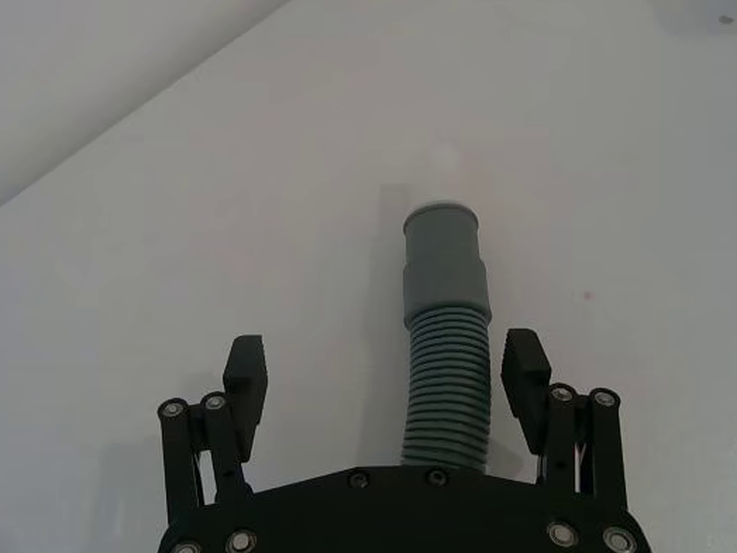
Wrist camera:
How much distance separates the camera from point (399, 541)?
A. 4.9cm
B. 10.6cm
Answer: B. 10.6cm
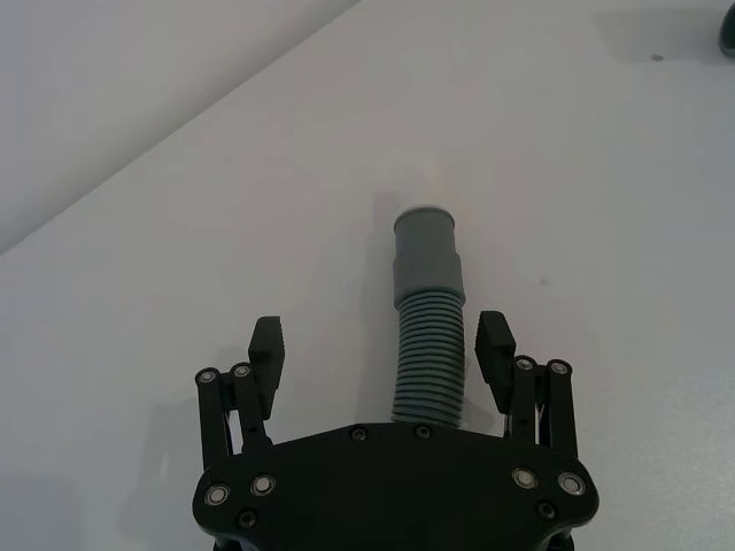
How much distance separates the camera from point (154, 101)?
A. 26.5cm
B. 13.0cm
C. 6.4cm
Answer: A. 26.5cm
